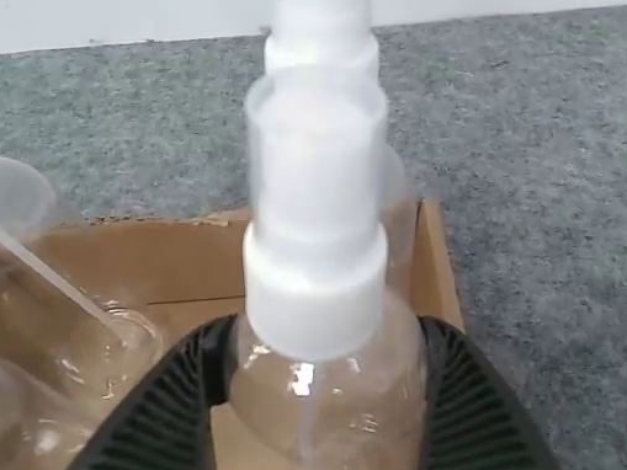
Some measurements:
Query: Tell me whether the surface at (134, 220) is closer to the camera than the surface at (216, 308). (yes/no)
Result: yes
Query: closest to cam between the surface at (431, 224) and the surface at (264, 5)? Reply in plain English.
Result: In this photo, of the surface at (431, 224) and the surface at (264, 5), the one closer to the camera is the surface at (431, 224).
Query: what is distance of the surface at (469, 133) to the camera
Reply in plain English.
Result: The surface at (469, 133) is at a depth of 0.267 meters.
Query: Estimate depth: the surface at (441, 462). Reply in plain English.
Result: The depth at the surface at (441, 462) is 0.083 meters.
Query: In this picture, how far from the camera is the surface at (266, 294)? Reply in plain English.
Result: The surface at (266, 294) sits 0.093 meters from the camera.
